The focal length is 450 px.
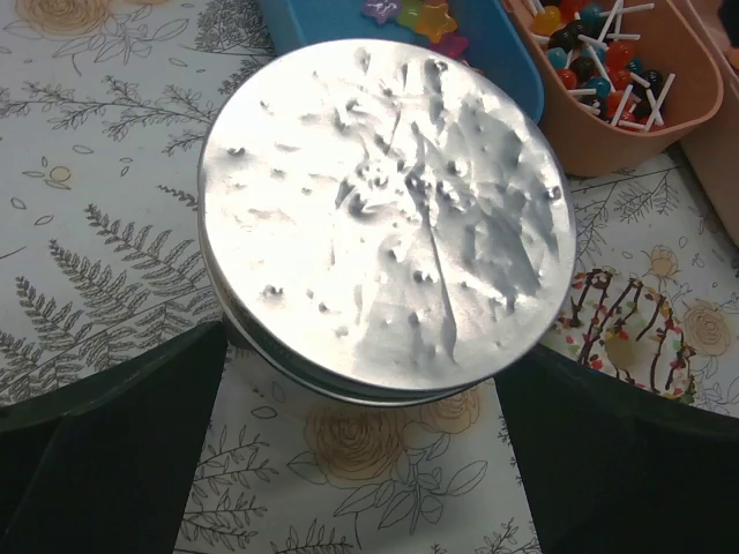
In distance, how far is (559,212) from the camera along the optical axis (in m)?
0.092

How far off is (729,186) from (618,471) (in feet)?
0.777

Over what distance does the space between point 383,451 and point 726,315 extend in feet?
0.647

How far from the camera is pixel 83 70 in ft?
0.666

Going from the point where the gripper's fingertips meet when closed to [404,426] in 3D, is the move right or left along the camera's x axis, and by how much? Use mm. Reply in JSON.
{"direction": "right", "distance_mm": 19}

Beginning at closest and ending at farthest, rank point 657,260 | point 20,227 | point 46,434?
point 46,434, point 20,227, point 657,260

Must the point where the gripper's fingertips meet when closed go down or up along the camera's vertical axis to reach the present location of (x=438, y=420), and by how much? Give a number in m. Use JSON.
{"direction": "down", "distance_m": 0.039}

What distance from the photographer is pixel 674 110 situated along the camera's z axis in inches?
9.50

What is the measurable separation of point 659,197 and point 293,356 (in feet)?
0.838

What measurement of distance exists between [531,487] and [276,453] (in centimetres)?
9.2

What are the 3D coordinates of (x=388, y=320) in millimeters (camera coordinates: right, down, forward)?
(5, 7, 82)

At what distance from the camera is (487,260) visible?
0.087 meters

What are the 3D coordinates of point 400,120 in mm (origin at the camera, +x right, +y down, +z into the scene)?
(9, -35, 98)

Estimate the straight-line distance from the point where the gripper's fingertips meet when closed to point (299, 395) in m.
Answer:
0.043

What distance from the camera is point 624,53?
24.9 cm

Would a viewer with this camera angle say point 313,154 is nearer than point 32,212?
Yes

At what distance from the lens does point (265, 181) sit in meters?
0.088

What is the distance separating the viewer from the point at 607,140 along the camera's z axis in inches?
8.07

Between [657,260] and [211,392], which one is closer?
[211,392]

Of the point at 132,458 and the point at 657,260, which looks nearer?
the point at 132,458

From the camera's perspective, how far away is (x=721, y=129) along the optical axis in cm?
23.4

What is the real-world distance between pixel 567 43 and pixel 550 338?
178mm

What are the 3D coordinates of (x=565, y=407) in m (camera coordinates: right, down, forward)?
(0.044, 0.027, 0.097)

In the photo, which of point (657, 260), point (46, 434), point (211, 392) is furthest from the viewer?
point (657, 260)

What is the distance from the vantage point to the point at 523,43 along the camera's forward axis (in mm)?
212

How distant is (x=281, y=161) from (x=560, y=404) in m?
0.079

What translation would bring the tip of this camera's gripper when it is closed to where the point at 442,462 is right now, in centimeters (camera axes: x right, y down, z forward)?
(3.4, 5.4, 2.9)
